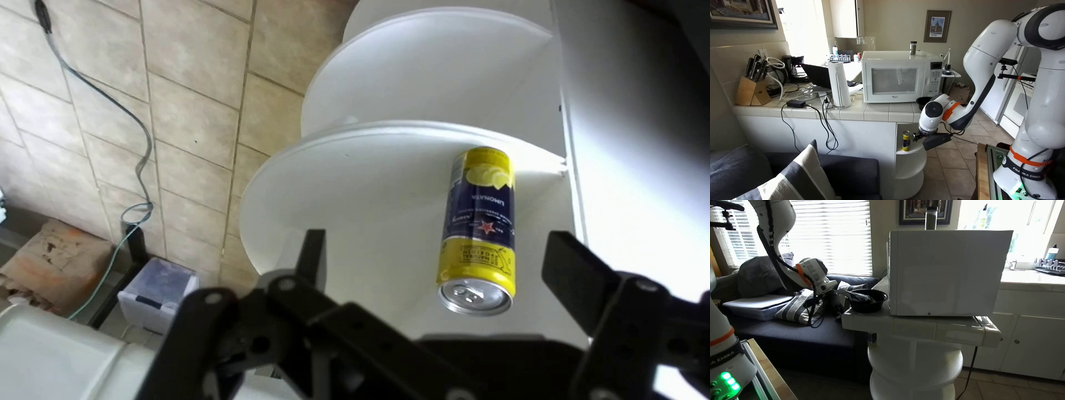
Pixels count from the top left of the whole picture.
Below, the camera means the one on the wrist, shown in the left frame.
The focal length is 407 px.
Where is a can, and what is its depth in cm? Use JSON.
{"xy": [478, 227], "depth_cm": 31.0}
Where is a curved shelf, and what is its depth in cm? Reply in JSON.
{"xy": [356, 204], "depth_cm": 48.7}
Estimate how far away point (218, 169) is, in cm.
157.7
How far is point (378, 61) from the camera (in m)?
0.653
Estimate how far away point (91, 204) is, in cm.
208.4
